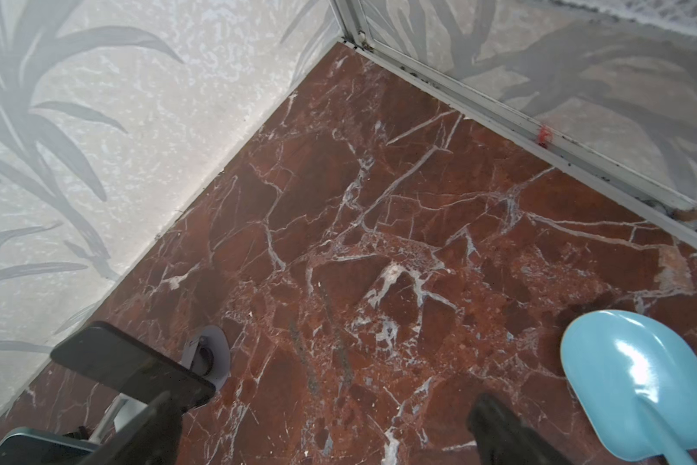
> Would nudging the phone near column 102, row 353 a little to the right in the camera's view make the gap between the phone and the gripper larger or smaller?
Smaller.
> Should someone behind the camera, looking the same way, grab the phone with their right or left hand if they want to reach across their body?
Right.
